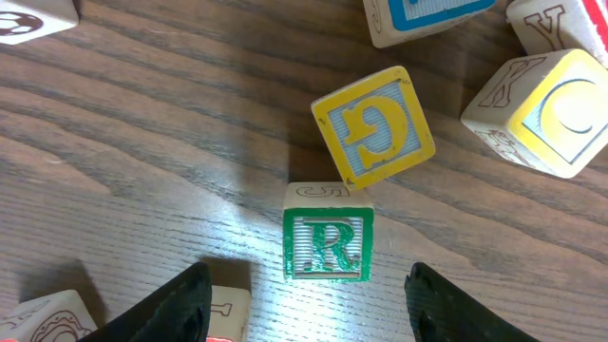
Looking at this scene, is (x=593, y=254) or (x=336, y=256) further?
(x=593, y=254)

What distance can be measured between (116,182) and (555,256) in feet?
0.637

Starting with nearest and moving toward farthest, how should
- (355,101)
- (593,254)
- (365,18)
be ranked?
(355,101) < (365,18) < (593,254)

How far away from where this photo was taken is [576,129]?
3.67 inches

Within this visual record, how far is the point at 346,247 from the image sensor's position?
0.337ft

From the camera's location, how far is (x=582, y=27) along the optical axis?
89 millimetres

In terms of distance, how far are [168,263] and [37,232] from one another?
0.059 meters

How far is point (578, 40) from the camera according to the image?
0.304 ft

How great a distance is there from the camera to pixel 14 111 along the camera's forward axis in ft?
0.404

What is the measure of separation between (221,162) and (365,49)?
0.072 m

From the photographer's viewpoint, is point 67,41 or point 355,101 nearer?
point 355,101

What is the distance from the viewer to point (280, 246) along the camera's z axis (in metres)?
0.136

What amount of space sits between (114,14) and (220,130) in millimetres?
57

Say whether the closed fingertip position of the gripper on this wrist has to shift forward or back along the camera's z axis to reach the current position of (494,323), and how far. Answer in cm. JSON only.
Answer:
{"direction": "back", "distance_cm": 3.4}

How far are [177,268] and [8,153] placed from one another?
0.084 meters

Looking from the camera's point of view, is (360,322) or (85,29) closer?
(85,29)

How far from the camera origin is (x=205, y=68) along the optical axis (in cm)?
11.9

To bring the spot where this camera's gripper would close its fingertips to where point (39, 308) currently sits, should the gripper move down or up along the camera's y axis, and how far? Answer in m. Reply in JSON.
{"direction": "down", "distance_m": 0.024}

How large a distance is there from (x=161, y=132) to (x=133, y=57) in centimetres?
3.0

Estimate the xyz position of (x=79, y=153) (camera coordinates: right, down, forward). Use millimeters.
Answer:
(-94, -7, 127)

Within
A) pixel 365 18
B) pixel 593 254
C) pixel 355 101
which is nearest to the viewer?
pixel 355 101

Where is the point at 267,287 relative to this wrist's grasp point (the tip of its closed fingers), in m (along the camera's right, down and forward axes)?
(-0.017, 0.019, 0.046)

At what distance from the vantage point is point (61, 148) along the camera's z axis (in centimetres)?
12.6

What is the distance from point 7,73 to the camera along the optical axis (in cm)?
12.0

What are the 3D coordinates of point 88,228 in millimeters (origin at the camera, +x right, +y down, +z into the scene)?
(-96, 25, 135)

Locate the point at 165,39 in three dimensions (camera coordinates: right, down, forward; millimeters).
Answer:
(-53, -50, 116)

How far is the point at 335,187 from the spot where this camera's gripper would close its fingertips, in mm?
39
